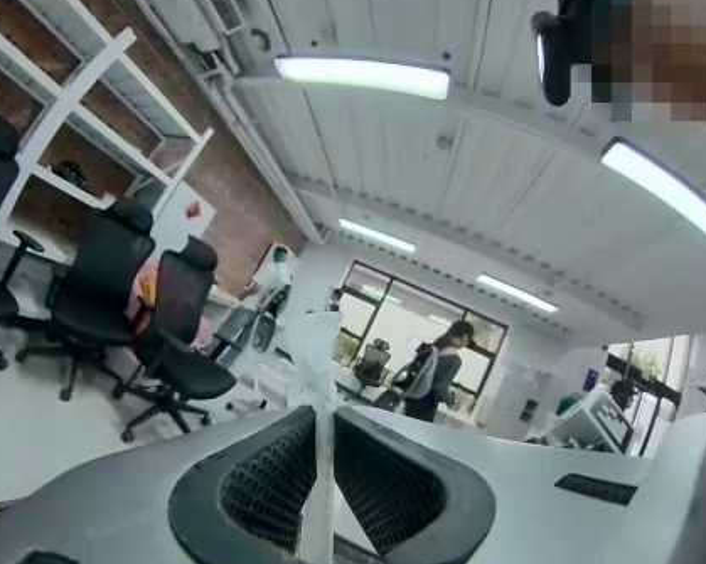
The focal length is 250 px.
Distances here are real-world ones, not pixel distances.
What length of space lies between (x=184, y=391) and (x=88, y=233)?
3.816ft

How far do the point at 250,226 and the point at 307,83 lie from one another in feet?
7.50

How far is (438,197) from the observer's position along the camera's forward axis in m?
2.87

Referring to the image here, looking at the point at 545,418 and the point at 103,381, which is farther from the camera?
the point at 545,418

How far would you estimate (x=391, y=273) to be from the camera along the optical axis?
5.34 m

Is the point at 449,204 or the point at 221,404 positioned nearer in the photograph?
the point at 221,404

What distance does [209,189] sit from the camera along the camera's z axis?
8.680 feet

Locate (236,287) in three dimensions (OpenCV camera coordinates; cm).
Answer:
(-183.8, 7.9, 380.1)

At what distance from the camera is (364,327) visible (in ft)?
17.39

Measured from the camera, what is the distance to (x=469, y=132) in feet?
6.11

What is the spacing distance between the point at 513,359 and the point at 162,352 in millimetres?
5673

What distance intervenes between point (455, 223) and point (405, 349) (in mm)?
2873

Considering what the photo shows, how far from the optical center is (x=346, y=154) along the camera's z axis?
283.5 cm

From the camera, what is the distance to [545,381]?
396.8 centimetres

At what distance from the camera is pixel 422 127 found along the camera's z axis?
2033mm

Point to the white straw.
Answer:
(319, 443)

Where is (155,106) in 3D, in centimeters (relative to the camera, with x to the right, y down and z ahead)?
(-138.1, -129.1, 131.4)
